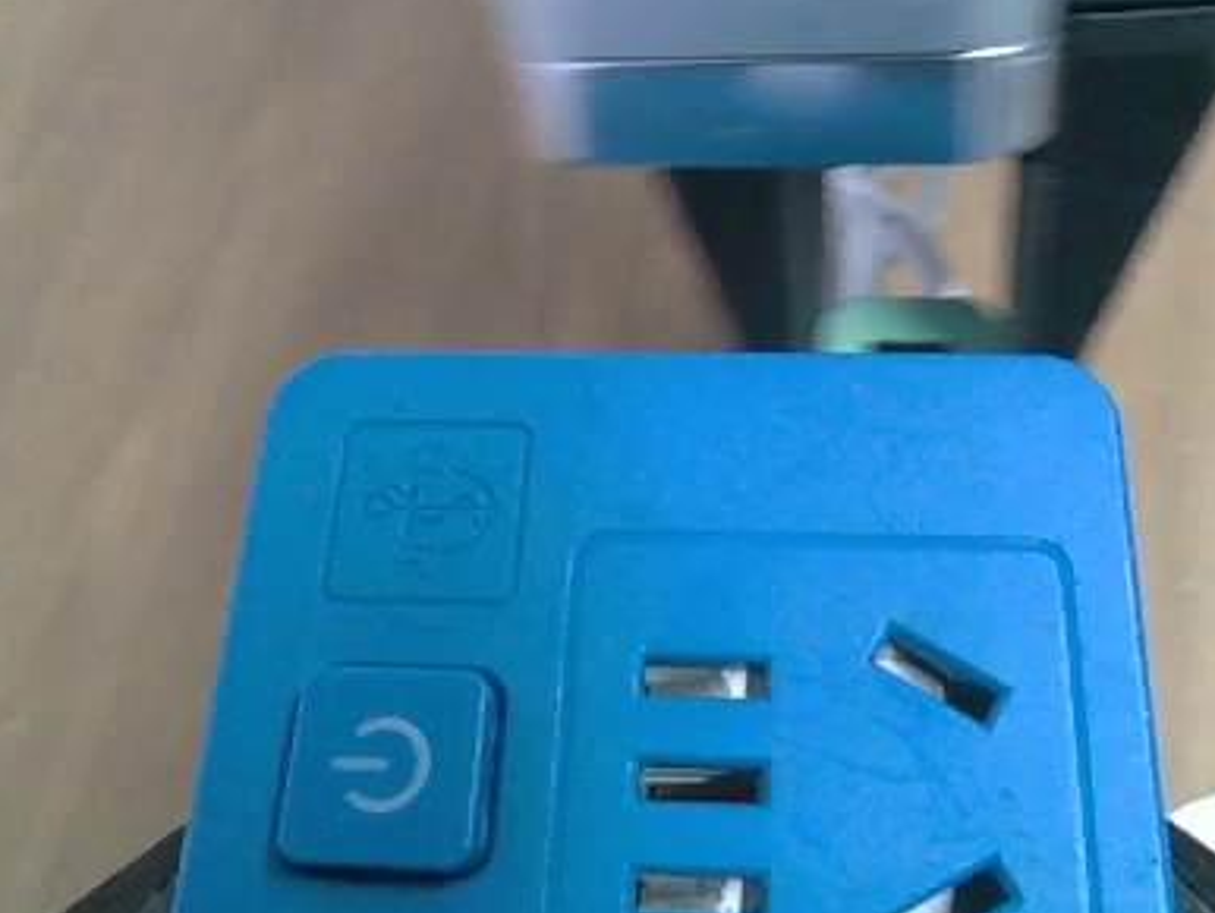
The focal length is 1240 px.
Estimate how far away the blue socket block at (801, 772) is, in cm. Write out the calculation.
True size ≈ 5.7 cm
Endpoints: (203, 772), (1153, 772)
Size in the image = 1153 − 203 = 950 px
Depth = focal length × true size ÷ size in the image = 1240 × 5.7 ÷ 950 = 7.4 cm
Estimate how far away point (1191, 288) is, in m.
0.263
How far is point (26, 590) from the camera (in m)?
0.271
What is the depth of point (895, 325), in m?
0.174
